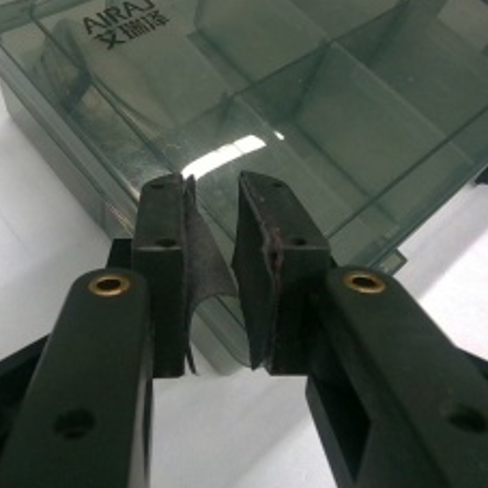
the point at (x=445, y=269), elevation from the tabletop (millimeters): 0
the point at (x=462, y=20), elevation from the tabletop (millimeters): 40
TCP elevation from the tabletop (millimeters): 53
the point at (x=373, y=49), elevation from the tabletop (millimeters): 41
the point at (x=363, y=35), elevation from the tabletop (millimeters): 41
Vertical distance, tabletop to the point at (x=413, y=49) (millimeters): 40
